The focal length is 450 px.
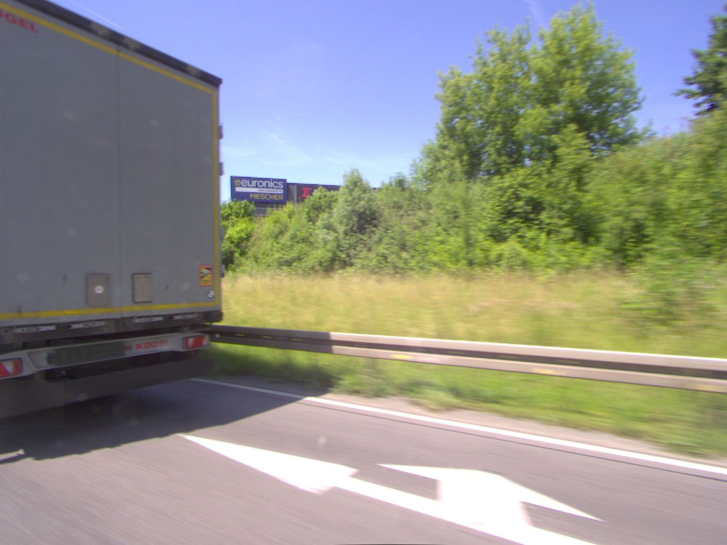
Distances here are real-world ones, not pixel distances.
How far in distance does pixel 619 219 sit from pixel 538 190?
459 centimetres

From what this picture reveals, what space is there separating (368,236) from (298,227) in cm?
679

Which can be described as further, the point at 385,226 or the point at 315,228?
the point at 315,228

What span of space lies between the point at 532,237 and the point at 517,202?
2048mm

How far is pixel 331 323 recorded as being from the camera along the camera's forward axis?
33.5ft

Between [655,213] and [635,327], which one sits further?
[655,213]

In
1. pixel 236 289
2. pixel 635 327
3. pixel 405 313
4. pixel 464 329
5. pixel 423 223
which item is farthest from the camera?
pixel 423 223

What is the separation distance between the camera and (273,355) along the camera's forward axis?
26.9ft

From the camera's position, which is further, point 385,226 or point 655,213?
point 385,226

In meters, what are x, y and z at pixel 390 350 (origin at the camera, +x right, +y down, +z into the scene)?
(0.37, 1.01, 6.00)

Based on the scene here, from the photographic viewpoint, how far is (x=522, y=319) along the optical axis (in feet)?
25.9

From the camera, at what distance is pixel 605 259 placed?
15.8m

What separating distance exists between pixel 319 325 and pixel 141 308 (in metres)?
6.15

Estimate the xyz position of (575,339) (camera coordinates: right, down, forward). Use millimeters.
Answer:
(3567, 1084, 7317)

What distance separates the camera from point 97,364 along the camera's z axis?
14.0ft

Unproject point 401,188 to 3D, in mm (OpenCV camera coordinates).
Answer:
(2456, -5192, 28777)

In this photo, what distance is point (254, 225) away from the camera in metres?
42.8

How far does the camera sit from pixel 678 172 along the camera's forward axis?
16.9 metres

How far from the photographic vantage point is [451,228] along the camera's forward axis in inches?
924

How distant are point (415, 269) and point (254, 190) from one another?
40873mm

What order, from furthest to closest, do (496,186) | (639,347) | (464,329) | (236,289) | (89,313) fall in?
1. (496,186)
2. (464,329)
3. (639,347)
4. (236,289)
5. (89,313)

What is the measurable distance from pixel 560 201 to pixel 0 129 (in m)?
18.0

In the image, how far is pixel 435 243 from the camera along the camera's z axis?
2273cm
